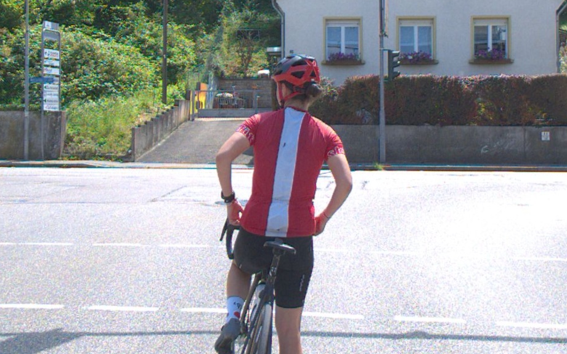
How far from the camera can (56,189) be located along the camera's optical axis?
1767 centimetres

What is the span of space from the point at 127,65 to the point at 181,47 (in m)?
10.8

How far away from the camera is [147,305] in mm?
7484

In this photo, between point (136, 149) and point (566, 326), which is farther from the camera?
point (136, 149)

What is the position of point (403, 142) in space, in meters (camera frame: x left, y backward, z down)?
(-3.57, -29.60, -0.97)

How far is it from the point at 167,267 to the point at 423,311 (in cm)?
268

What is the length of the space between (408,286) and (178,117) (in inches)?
1216

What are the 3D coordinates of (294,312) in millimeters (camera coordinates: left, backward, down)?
(-47, -4559, 583)

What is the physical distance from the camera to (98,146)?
101 feet

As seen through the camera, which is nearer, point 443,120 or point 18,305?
point 18,305

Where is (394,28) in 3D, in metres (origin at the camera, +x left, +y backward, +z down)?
(-3.90, -34.77, -4.97)

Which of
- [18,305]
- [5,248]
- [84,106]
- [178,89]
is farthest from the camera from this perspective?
[178,89]

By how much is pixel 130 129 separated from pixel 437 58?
36.1 feet

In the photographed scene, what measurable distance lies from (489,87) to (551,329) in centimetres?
2328

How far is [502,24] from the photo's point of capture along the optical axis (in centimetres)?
3485

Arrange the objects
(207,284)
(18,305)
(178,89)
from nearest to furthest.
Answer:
(18,305) → (207,284) → (178,89)

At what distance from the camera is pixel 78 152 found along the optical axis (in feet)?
100

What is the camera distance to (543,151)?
29.3 m

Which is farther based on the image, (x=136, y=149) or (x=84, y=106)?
(x=84, y=106)

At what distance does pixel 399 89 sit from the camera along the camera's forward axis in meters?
29.5

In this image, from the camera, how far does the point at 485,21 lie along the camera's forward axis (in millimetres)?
34803

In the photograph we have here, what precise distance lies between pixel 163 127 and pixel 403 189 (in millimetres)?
18929

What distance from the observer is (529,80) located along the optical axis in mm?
29160
